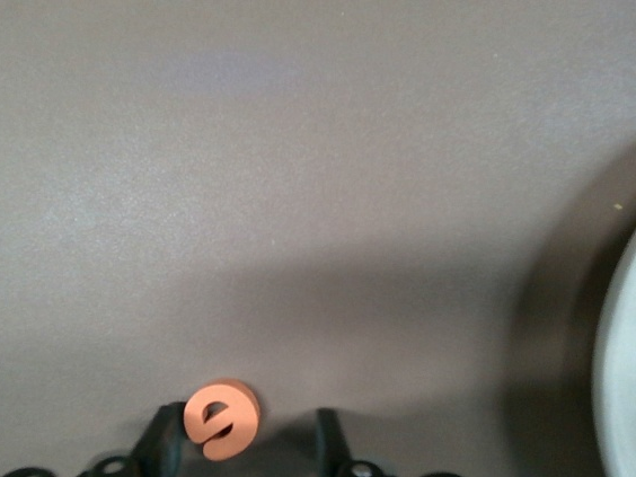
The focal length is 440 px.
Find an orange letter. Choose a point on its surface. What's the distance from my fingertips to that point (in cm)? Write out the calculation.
Where the fingertips would meet: pixel (249, 431), depth ≈ 16.4 cm
Orange letter: pixel (221, 418), depth ≈ 14.8 cm
Forward = object depth − fingertip depth = 14.8 − 16.4 = -1.6 cm
Right of the fingertips ≈ -0.8 cm
Down from the fingertips ≈ -1.0 cm
Straight-line distance = √(forward² + right² + down²) = √((-1.6)² + (-0.8)² + (-1.0)²) = 2.0 cm
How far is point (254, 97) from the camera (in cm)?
14.8
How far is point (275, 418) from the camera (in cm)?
15.4
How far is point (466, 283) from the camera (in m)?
0.147
